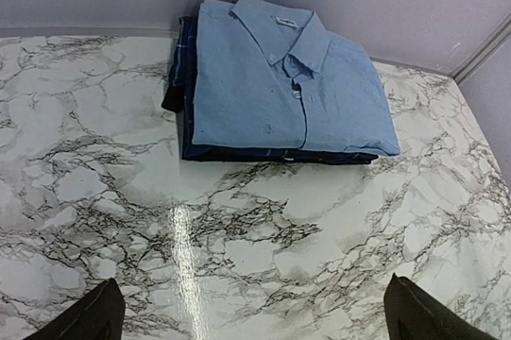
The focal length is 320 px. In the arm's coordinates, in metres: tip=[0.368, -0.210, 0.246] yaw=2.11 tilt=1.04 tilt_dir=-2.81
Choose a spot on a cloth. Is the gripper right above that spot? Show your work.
Cloth: at (183, 69)
Spot straight below the gripper: (179, 313)
Gap right in the picture ≈ -0.026 m
Gap up in the picture ≈ 0.276 m
Picture right, in the arm's axes = (cos(yaw), sin(yaw)) = (cos(2.11), sin(2.11)) = (-0.513, 0.858)
Picture up, in the arm's axes = (-sin(yaw), cos(yaw)) = (-0.858, -0.513)
Move = gap right × picture right + gap up × picture up = -0.026 × (-0.513, 0.858) + 0.276 × (-0.858, -0.513) = (-0.223, -0.164) m
Goal = tip + move = (0.368, -0.210) + (-0.223, -0.164) = (0.145, -0.374) m
Length of the move = √((-0.223)² + (-0.164)²) = 0.277 m
Lined up (within 0.02 m)? 0.277 ≥ 0.02, so no
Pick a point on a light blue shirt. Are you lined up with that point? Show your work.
Light blue shirt: at (284, 82)
Spot straight below the gripper: (179, 313)
Gap right in the picture ≈ 0.094 m
Gap up in the picture ≈ 0.256 m
Picture right, in the arm's axes = (cos(yaw), sin(yaw)) = (cos(2.11), sin(2.11)) = (-0.513, 0.858)
Picture up, in the arm's axes = (-sin(yaw), cos(yaw)) = (-0.858, -0.513)
Move = gap right × picture right + gap up × picture up = 0.094 × (-0.513, 0.858) + 0.256 × (-0.858, -0.513) = (-0.268, -0.051) m
Goal = tip + move = (0.368, -0.210) + (-0.268, -0.051) = (0.100, -0.261) m
Length of the move = √((-0.268)² + (-0.051)²) = 0.273 m
Lined up (within 0.02 m)? 0.273 ≥ 0.02, so no
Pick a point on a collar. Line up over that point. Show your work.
Collar: at (257, 14)
Spot straight below the gripper: (179, 313)
Gap right in the picture ≈ 0.055 m
Gap up in the picture ≈ 0.354 m
Picture right, in the arm's axes = (cos(yaw), sin(yaw)) = (cos(2.11), sin(2.11)) = (-0.513, 0.858)
Picture up, in the arm's axes = (-sin(yaw), cos(yaw)) = (-0.858, -0.513)
Move = gap right × picture right + gap up × picture up = 0.055 × (-0.513, 0.858) + 0.354 × (-0.858, -0.513) = (-0.332, -0.134) m
Goal = tip + move = (0.368, -0.210) + (-0.332, -0.134) = (0.036, -0.344) m
Length of the move = √((-0.332)² + (-0.134)²) = 0.358 m
Lined up already (within 0.02 m)? 0.358 ≥ 0.02, so no
